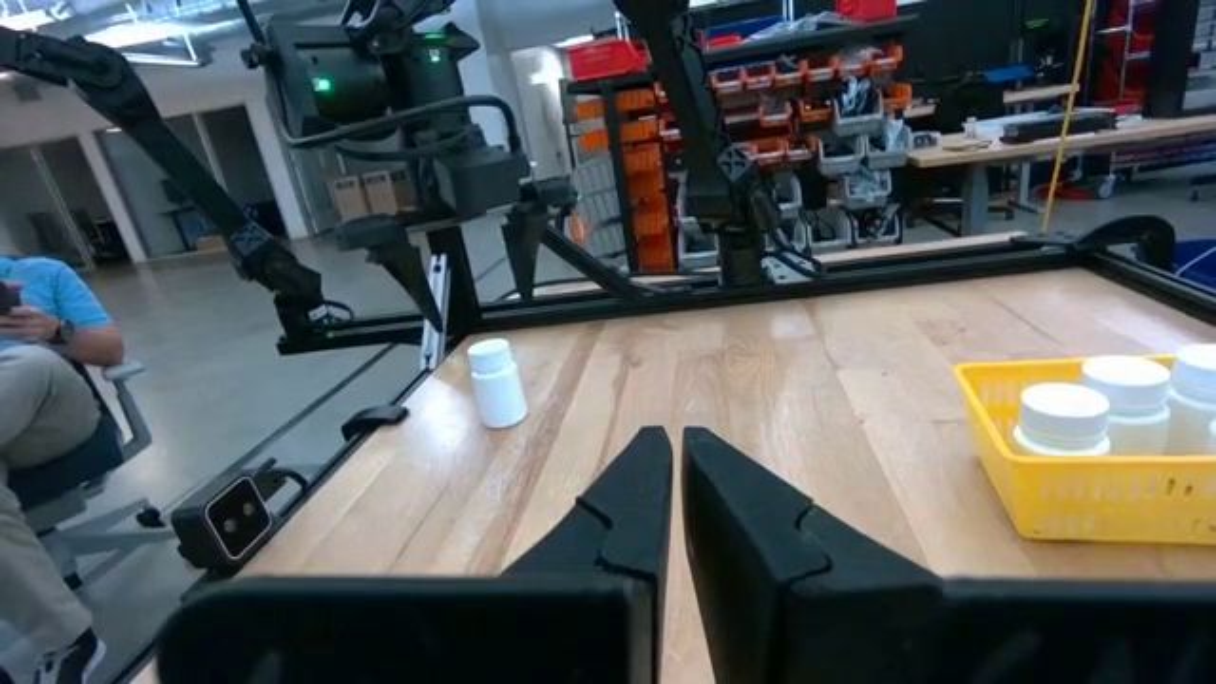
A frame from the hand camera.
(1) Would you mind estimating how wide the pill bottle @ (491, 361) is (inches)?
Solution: ~1.5 in
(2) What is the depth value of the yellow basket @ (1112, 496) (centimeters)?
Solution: ~29.6 cm
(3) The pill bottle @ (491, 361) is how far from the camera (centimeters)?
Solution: ~52.3 cm
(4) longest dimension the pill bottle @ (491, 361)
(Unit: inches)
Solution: ~3.1 in
